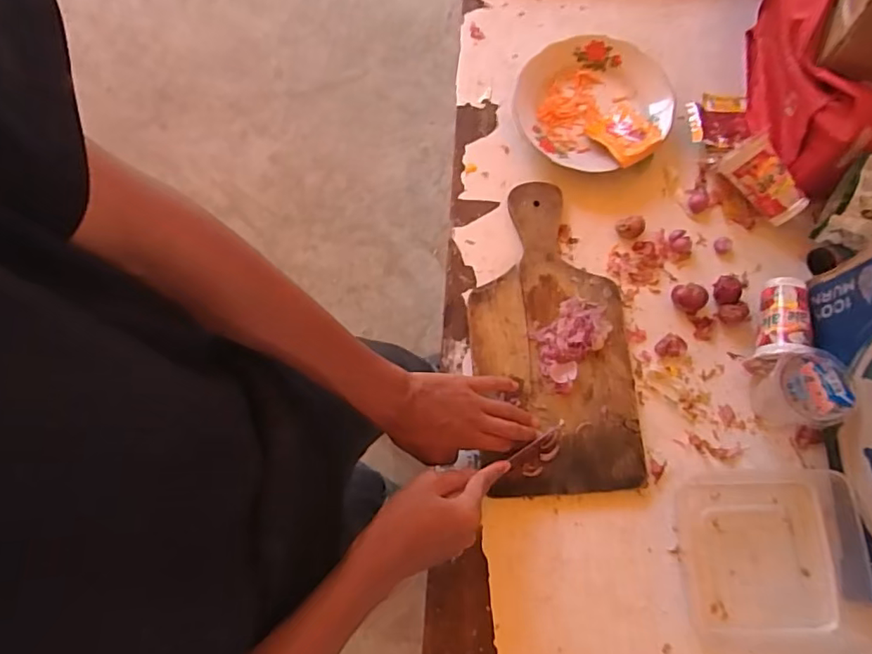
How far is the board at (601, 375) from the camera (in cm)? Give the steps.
Endpoints: (528, 183), (569, 495)
Real size ≈ 34.2 cm
Apparent size = √((569 − 528)² + (495 − 183)²) = 315 px
Focal length ≈ 560 px
Distance from the camera = focal length × real size ÷ apparent size = 560 × 34.2 ÷ 315 = 60.8 cm
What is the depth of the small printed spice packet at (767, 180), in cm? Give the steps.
Endpoints: (735, 145), (787, 221)
Real size ≈ 10.1 cm
Apparent size = √((787 − 735)² + (221 − 145)²) = 92 px
Distance from the camera = focal length × real size ÷ apparent size = 560 × 10.1 ÷ 92 = 61.5 cm
